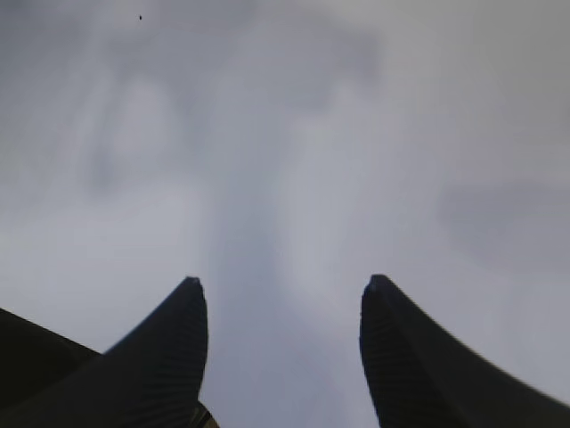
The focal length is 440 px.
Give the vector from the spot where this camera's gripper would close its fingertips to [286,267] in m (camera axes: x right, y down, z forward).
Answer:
(0.001, 0.022, 0.174)

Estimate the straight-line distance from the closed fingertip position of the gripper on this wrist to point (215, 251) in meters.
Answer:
0.177

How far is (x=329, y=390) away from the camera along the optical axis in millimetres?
307

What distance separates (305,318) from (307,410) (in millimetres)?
67

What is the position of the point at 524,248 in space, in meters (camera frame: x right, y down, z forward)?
(0.162, 0.035, 0.301)

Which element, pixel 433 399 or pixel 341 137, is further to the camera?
pixel 341 137

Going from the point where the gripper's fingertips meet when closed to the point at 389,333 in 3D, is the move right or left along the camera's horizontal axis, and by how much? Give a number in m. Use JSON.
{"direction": "right", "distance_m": 0.023}

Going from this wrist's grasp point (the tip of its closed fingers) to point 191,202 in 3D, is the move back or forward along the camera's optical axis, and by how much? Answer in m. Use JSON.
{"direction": "forward", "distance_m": 0.166}

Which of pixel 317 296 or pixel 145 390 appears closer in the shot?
pixel 145 390

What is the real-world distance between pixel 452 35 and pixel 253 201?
167mm

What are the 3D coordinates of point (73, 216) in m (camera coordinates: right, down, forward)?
(-0.138, 0.012, 0.285)

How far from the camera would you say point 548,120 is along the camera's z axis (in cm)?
29.1

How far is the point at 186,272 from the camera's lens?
29.2 cm

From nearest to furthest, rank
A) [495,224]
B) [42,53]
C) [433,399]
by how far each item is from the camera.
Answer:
[433,399] < [42,53] < [495,224]

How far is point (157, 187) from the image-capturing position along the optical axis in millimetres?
285

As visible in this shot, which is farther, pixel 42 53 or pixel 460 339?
pixel 460 339

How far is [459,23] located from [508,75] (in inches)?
1.83

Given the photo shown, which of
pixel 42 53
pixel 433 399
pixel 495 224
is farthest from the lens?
pixel 495 224

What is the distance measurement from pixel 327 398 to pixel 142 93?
240 mm

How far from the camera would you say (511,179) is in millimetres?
295

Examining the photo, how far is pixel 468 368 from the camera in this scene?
75 millimetres

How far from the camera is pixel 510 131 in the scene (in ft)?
0.956

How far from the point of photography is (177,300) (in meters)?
0.102

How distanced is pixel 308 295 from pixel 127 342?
8.75 inches

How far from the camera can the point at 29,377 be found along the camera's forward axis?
0.299 m

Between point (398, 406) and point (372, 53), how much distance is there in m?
0.236

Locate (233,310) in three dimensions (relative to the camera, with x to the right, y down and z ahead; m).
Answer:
(-0.036, 0.077, 0.297)
